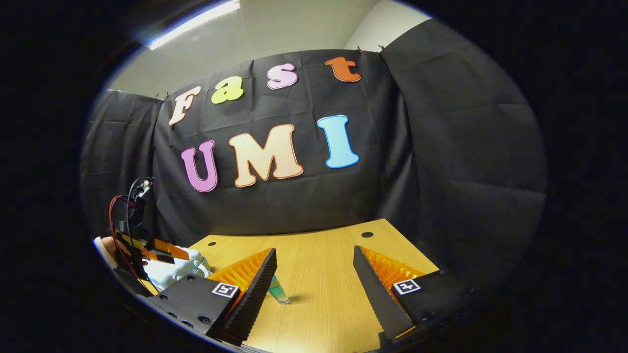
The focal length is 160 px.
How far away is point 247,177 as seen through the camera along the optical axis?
79.0 cm

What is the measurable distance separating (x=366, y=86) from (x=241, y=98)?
79.8 cm

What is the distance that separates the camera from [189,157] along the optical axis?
0.77m

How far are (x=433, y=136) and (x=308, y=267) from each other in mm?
909

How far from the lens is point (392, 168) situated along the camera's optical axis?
0.81 m

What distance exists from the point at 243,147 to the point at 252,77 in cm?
59.0

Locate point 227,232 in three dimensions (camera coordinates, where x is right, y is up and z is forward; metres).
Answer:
(-0.550, -0.360, 0.843)

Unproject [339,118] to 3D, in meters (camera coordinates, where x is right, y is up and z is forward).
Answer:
(0.136, 0.392, 0.793)

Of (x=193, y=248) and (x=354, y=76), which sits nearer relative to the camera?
(x=193, y=248)

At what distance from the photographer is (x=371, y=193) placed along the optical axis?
0.82 metres

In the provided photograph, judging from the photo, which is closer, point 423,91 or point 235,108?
point 423,91

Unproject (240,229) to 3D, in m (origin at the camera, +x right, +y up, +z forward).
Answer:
(-0.444, -0.325, 0.836)

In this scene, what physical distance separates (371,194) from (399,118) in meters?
0.56

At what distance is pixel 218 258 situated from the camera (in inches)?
22.68

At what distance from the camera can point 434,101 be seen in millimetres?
531

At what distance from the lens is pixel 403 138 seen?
31.11 inches

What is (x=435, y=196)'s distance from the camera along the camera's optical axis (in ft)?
2.22

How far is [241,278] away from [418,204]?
1017mm

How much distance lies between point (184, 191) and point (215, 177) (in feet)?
1.09

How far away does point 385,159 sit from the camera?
81.2cm

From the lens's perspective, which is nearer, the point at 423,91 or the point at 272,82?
the point at 423,91
